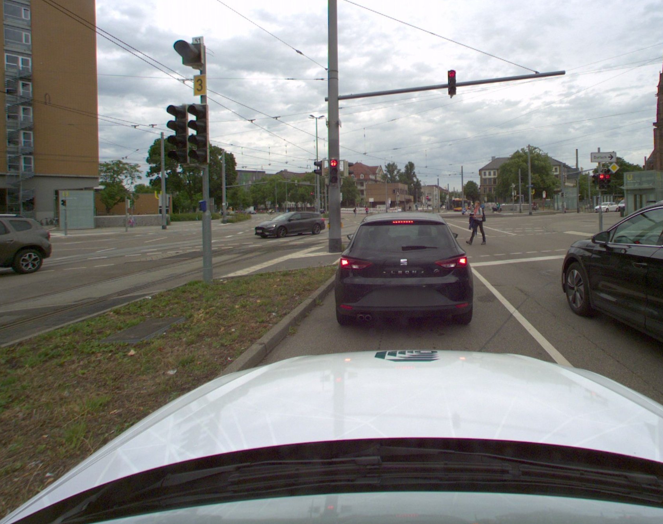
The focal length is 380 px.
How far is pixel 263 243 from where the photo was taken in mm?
19694

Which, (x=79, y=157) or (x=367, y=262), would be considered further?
(x=79, y=157)

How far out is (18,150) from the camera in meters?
61.9

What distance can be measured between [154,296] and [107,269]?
572 centimetres

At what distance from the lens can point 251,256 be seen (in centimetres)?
1406

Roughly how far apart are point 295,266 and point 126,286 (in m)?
3.61

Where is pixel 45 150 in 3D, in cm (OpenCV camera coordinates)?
(-4213, -1713, 6503)

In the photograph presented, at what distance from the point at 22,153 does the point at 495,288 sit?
238ft

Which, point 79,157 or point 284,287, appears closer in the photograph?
point 284,287

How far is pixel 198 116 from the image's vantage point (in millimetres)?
7325

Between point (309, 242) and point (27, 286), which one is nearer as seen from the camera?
point (27, 286)

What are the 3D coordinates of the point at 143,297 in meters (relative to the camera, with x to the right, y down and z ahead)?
(-3.08, 0.54, 7.37)

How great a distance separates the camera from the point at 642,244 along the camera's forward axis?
351 centimetres

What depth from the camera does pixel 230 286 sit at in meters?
7.73

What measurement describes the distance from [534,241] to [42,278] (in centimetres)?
1677

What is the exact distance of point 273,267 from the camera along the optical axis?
10.7 metres

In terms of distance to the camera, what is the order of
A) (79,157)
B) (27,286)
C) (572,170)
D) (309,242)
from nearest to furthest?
(27,286), (309,242), (572,170), (79,157)

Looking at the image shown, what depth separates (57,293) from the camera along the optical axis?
357 inches

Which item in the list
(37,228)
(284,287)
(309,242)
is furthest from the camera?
(309,242)

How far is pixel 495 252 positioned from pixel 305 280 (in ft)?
24.5

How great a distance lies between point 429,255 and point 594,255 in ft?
6.99

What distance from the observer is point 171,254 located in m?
15.5

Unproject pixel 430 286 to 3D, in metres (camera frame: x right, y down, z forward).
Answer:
(1.16, 0.28, 4.34)
